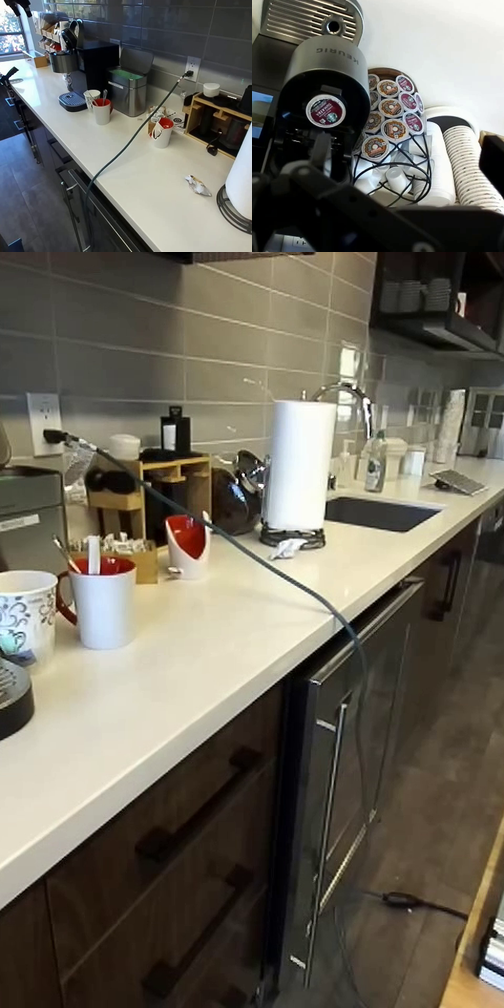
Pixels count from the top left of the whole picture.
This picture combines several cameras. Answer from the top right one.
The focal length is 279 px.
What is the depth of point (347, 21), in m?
0.538
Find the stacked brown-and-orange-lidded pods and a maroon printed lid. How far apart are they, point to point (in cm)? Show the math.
Stacked brown-and-orange-lidded pods: pixel (395, 129), depth ≈ 49.7 cm
Maroon printed lid: pixel (325, 110), depth ≈ 34.9 cm
Difference in the image plane ≈ 11.3 cm
Depth difference = 49.7 - 34.9 = 14.8 cm
Total distance = √(difference in the image plane² + depth difference²) = √(11.3² + 14.8²) = 18.6 cm
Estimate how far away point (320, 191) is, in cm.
9.8
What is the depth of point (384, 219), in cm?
8.1
